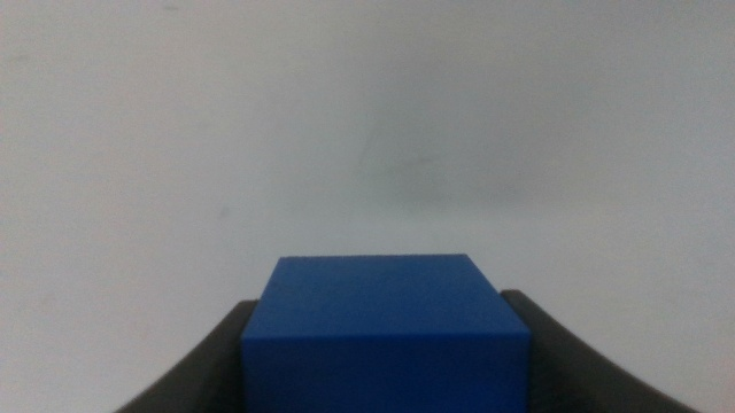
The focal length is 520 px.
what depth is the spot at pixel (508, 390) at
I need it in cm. 9.9
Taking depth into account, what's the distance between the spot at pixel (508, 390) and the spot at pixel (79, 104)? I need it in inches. 6.6
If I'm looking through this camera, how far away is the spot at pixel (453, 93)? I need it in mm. 192
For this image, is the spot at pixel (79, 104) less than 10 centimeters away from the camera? nope
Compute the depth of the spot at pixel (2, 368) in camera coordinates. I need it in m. 0.197
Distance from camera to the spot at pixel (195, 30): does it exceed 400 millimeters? nope
